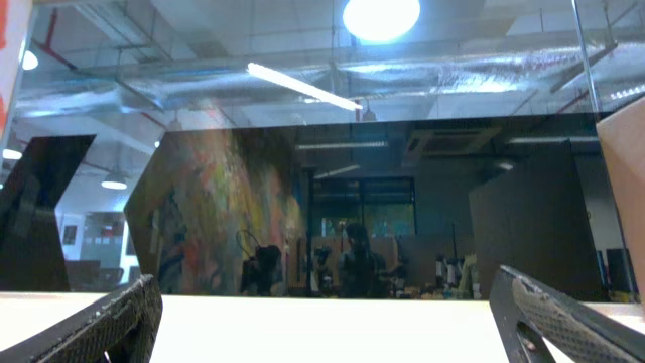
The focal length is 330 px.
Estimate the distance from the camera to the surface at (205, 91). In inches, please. 37.5 inches
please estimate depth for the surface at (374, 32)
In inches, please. 39.0 inches
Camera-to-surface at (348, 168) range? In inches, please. 32.2 inches
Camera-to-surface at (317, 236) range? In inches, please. 31.1 inches
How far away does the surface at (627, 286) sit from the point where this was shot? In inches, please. 25.5 inches
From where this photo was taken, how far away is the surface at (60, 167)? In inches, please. 36.4 inches
